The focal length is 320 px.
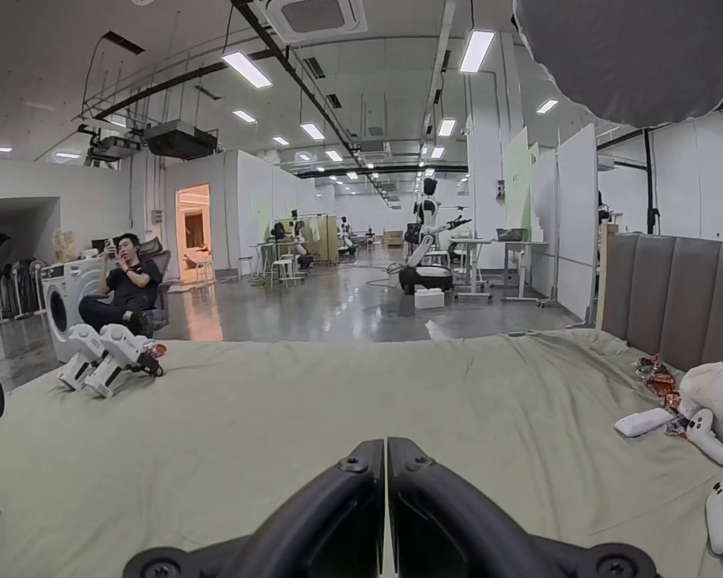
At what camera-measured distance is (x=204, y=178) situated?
6.52m

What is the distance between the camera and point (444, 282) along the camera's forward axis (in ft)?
12.79

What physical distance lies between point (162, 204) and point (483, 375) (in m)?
8.23

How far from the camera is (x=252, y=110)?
6.53 m

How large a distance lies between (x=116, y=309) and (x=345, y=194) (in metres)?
6.28

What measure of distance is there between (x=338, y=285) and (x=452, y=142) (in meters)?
4.46

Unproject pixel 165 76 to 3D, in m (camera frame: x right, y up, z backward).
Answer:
(-3.901, 4.129, -4.578)

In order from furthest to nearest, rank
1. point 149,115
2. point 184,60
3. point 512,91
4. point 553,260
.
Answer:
point 149,115 > point 512,91 > point 184,60 > point 553,260

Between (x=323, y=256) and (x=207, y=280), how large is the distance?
102.59 inches

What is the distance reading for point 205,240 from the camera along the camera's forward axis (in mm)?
6744

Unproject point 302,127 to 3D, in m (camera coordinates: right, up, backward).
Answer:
(-1.474, 3.851, -6.967)

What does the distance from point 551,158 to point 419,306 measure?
7.495ft

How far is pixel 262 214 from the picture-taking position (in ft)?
22.89

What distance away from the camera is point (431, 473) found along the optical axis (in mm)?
71

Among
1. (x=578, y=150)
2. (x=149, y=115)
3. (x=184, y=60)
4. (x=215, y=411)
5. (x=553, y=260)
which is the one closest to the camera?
(x=215, y=411)

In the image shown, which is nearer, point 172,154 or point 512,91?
point 512,91

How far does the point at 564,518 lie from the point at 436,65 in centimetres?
654.4

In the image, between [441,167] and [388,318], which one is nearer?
[388,318]

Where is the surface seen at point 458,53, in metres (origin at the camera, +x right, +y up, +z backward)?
(1.774, 4.706, -4.990)

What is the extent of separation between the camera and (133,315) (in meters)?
1.52

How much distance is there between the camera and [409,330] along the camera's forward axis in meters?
2.78

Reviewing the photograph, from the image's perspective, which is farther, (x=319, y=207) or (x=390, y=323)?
(x=319, y=207)

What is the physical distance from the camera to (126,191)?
234.62 inches
